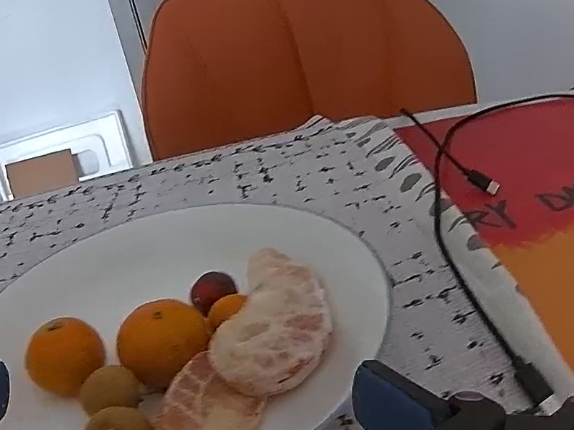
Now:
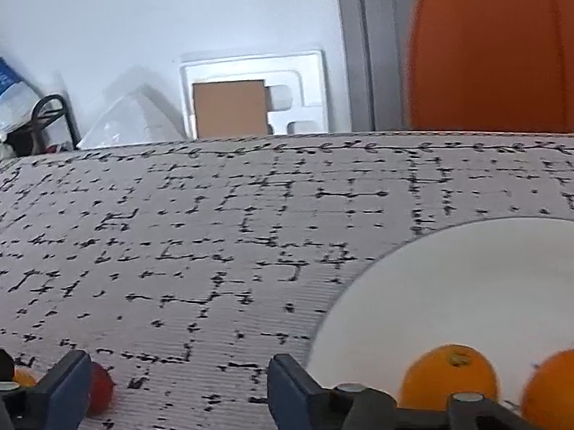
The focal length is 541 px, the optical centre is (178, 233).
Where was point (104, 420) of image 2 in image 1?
out of view
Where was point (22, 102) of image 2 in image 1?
out of view
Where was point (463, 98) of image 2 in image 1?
[200, 127]
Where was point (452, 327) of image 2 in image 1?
[92, 310]
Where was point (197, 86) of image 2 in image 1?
[10, 167]
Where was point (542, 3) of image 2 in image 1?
[272, 22]
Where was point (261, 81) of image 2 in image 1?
[67, 150]
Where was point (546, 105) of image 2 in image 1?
[289, 113]
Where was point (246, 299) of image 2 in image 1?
out of view
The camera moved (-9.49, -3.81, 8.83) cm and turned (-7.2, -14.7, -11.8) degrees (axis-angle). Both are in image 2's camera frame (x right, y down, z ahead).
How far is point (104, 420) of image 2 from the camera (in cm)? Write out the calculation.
Match in image 1: out of view, so can't triangulate
Depth ≈ 22.9 cm
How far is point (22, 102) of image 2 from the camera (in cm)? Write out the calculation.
Match in image 1: out of view, so can't triangulate
Depth ≈ 183.0 cm
